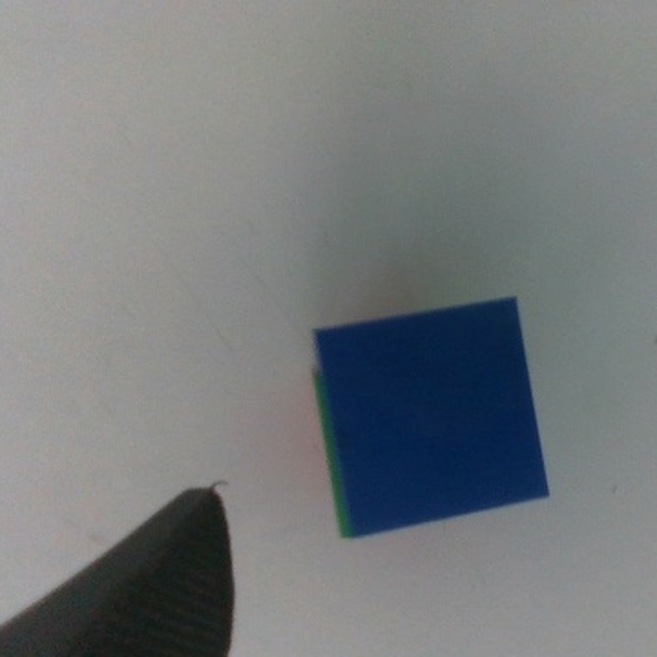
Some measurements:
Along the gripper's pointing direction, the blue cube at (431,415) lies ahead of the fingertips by 61 millimeters.
